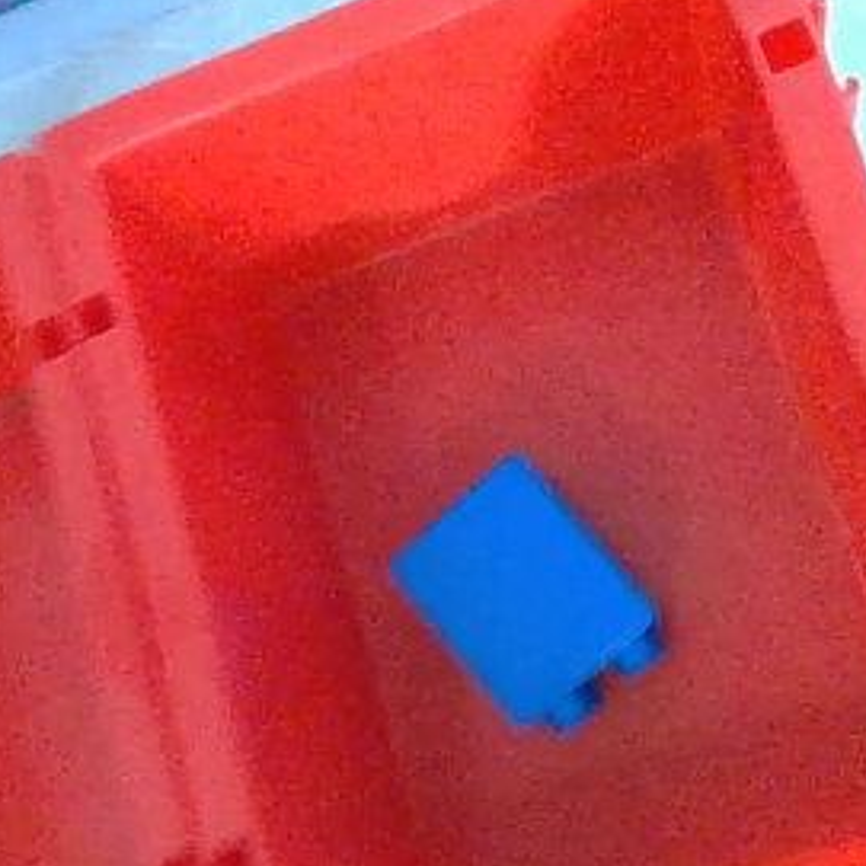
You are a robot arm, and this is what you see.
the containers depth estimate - 193mm.
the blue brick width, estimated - 41mm.
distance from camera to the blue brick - 220mm.
